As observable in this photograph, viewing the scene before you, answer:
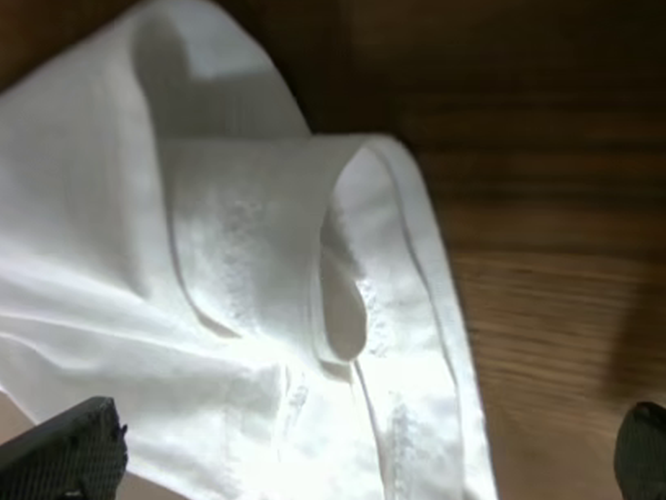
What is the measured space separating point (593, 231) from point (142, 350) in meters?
0.13

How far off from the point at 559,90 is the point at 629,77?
1.0 cm

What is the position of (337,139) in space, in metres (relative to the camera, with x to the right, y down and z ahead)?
(0.001, -0.021, 0.102)

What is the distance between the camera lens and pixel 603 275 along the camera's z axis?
9.2 centimetres

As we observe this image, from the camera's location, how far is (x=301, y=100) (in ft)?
0.36

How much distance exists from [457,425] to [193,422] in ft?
0.26

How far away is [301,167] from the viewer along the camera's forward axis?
10.2 centimetres

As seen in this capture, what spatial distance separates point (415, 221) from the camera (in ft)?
0.34

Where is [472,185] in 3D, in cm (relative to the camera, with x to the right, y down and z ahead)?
(2.6, -1.2, 9.8)

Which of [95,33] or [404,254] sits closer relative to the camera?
[404,254]

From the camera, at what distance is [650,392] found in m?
0.10

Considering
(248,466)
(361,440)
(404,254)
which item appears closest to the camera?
(404,254)

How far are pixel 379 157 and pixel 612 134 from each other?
4.1cm

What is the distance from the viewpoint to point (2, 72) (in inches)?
6.41

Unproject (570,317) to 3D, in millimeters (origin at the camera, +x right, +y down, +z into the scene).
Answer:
(46, 13, 100)

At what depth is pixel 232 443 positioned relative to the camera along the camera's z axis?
0.511 feet

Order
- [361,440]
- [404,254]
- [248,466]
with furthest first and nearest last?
[248,466], [361,440], [404,254]

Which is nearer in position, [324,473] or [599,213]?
[599,213]

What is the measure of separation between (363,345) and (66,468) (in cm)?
5.8

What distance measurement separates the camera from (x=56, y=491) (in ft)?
0.26

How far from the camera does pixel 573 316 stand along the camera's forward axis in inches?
3.90

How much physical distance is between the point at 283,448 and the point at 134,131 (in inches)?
3.51

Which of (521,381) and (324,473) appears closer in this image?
(521,381)
